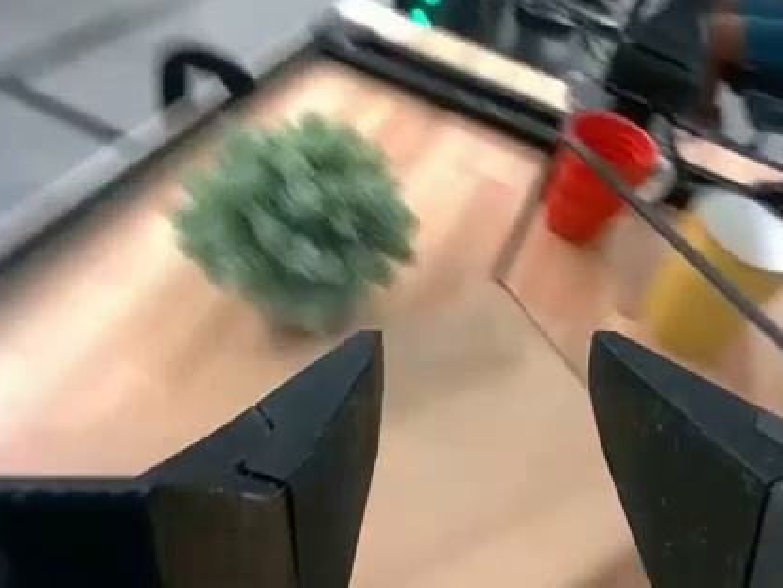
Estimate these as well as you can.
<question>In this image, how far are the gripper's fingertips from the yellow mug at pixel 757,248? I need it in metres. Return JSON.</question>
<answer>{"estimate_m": 0.419}</answer>
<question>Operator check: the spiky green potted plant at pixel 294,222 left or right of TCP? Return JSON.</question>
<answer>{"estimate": "left"}</answer>
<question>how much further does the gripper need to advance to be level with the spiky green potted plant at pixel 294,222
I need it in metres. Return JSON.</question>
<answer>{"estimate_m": 0.250}</answer>
